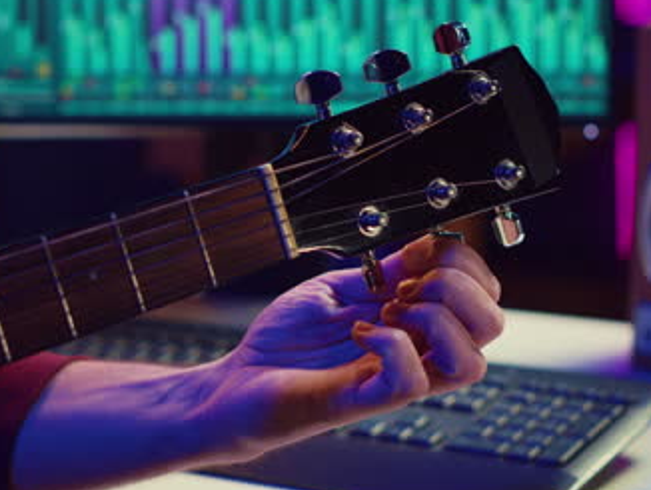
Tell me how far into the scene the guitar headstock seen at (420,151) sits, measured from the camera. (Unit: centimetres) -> Somewhere near 123.6 cm.
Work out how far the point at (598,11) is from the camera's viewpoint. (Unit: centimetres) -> 179.4 cm.
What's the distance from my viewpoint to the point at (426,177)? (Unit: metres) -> Around 1.232 m.
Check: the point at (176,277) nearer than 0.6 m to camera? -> No.
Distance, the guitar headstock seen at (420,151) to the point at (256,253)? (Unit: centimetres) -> 11.5 cm or so.
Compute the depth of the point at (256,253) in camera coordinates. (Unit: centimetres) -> That's 124.3 cm.
